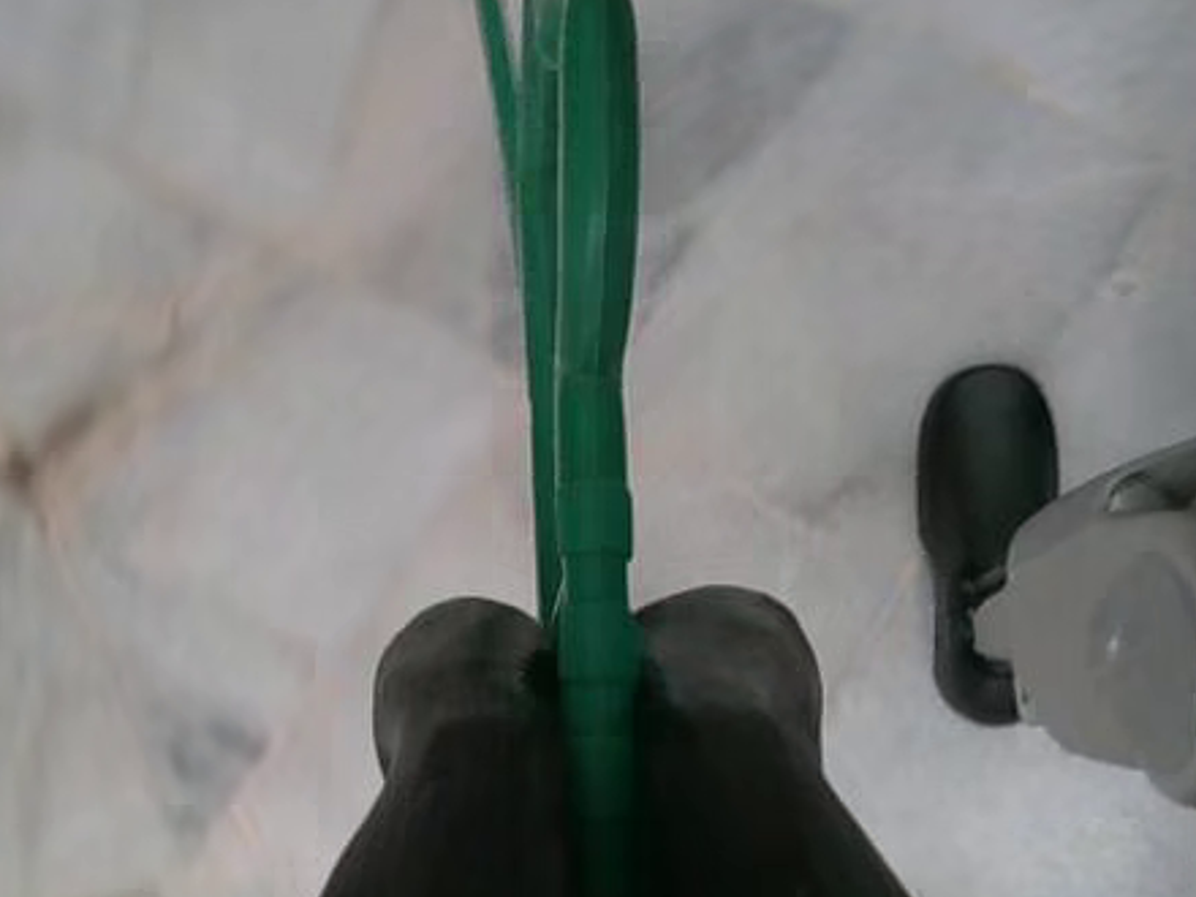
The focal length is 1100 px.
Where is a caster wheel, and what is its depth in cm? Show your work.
Position in the image: (990, 455)
Opposite edges: (986, 368), (986, 724)
Size in the image = 724 - 368 = 356 px
Actual size ≈ 18.5 cm
Distance from the camera = focal length × actual size / size in the image = 1100 × 18.5 / 356 = 57.2 cm
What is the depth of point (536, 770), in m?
0.069
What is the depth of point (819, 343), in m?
0.601
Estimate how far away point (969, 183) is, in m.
0.572
